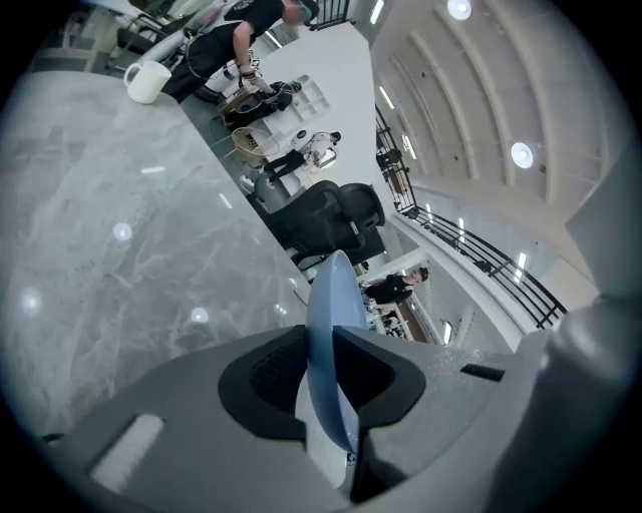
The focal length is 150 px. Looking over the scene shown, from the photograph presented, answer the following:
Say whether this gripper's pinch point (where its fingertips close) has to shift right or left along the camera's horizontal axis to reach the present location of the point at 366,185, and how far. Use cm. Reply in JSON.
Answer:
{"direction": "right", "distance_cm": 20.7}

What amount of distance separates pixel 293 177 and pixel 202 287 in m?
3.437

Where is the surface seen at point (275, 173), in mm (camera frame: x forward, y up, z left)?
(2761, 1572, 892)

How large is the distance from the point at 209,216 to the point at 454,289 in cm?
399.6

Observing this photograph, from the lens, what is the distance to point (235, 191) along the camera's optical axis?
1.392ft

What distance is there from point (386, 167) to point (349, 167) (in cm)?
200.7

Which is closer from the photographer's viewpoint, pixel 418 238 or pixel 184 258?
pixel 184 258

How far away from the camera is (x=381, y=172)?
13.941 feet

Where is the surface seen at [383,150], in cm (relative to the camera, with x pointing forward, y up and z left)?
(416.8, 331.3, -206.9)

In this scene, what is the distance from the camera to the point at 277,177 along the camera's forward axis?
2.819 metres

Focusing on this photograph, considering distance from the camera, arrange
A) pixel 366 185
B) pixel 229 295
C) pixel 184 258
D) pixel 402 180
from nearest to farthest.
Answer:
pixel 184 258 < pixel 229 295 < pixel 366 185 < pixel 402 180

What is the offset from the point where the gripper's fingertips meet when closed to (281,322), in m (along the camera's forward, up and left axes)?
(0.250, -0.126, 0.107)

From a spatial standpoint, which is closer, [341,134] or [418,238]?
[341,134]

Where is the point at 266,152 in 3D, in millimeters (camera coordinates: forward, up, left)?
(2754, 2103, 1130)

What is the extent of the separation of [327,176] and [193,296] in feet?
11.651

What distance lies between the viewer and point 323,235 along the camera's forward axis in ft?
2.702

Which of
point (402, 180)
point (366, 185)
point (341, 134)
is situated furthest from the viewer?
point (402, 180)

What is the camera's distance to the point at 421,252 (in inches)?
128.07

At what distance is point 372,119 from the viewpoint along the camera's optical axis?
2.536 m

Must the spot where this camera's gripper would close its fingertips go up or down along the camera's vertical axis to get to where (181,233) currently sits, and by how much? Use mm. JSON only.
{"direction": "up", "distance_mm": 86}

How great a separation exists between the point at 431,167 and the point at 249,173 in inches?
257.08

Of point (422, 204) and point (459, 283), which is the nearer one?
point (459, 283)

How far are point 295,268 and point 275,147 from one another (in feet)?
10.602

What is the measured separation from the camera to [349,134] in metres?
2.727

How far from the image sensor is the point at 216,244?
28.4 cm

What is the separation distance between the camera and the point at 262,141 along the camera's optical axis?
2.606 metres

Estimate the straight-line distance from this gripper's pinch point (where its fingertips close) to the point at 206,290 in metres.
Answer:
0.234
